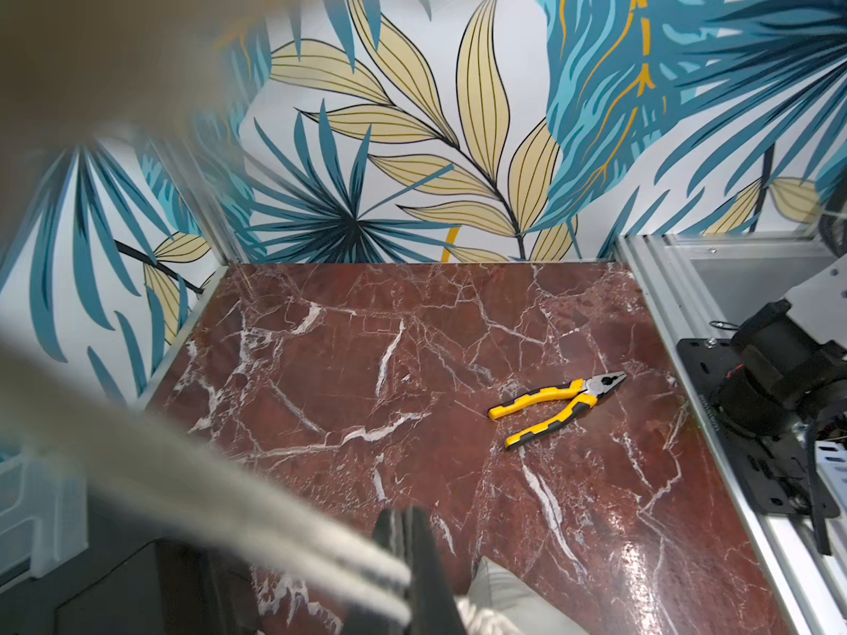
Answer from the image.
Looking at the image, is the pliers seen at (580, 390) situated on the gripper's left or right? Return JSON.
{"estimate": "right"}

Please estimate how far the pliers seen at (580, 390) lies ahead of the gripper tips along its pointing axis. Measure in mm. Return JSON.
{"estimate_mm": 292}

